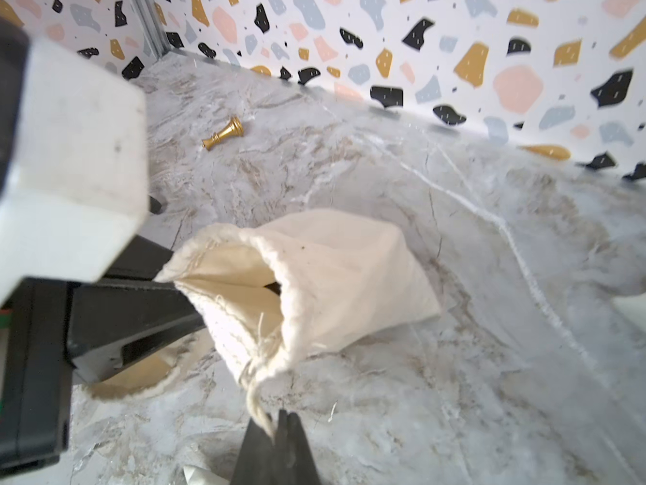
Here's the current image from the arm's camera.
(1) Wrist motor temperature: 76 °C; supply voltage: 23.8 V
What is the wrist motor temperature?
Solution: 76 °C
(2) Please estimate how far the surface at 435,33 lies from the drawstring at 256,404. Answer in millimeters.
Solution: 506mm
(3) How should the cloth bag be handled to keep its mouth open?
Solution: Hold it gently by the rim.
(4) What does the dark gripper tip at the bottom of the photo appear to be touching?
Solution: It appears to be touching the cord hanging from the bag's mouth.
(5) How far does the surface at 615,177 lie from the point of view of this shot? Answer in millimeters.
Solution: 465mm
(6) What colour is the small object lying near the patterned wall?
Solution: It is gold.
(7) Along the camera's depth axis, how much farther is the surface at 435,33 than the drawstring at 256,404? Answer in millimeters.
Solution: 369mm
